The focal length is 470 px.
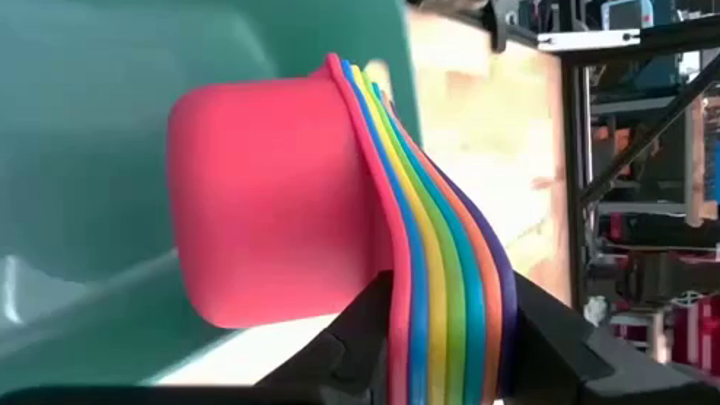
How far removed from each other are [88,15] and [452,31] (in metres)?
0.335

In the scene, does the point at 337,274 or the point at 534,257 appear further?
the point at 534,257

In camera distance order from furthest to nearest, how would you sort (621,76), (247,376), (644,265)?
(621,76) > (644,265) > (247,376)

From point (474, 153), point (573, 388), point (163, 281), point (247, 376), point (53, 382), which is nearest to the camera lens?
point (573, 388)

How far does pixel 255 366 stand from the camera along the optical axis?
25.3cm

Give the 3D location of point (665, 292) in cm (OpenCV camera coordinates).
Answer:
(44.6, 13.1, 65.6)

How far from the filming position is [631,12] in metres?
2.131

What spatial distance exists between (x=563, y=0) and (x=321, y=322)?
0.644m

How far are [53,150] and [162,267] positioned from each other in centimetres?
6.4

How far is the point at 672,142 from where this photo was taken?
278.1 cm

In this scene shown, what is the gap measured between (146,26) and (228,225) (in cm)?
14.4

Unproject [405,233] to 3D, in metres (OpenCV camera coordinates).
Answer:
(0.009, 0.006, 0.087)

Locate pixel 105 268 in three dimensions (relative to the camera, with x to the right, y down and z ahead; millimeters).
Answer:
(-102, 27, 197)

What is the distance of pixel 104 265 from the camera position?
196 mm

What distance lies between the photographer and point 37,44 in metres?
0.180

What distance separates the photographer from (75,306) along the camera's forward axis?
0.187 m

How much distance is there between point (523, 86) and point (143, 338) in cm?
54.5

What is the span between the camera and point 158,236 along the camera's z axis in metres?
0.214

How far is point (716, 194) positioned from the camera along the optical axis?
7.969 feet

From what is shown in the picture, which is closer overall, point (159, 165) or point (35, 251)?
point (35, 251)

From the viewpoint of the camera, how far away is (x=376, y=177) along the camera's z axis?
98 mm

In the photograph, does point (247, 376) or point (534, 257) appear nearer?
point (247, 376)

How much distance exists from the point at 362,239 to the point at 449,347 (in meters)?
0.039
